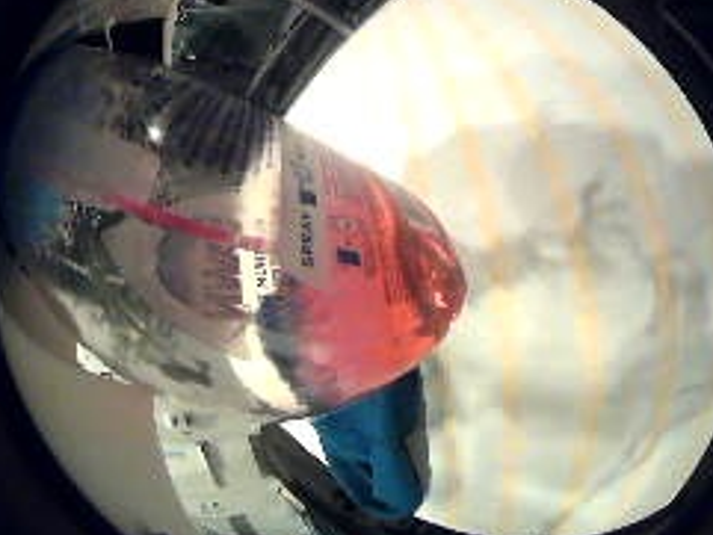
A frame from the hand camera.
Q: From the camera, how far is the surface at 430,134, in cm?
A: 22.4 cm
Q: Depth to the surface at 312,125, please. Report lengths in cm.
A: 50.0 cm
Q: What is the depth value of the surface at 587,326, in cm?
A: 10.9 cm
